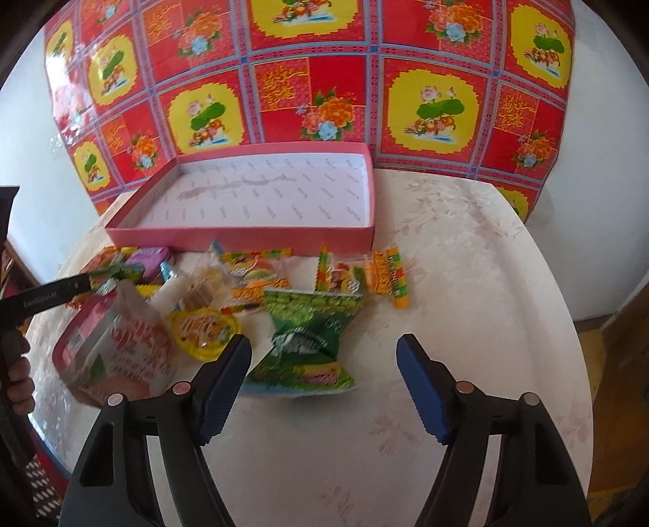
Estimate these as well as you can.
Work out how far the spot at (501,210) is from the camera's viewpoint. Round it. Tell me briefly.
Roughly 23 cm from the viewpoint.
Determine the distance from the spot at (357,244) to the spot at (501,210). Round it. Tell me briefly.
approx 19 cm
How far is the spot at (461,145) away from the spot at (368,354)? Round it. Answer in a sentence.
It comes to 28 cm.
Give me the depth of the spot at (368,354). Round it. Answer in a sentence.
It's about 14 cm away.
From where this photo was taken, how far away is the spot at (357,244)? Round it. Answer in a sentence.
That's 18 cm.
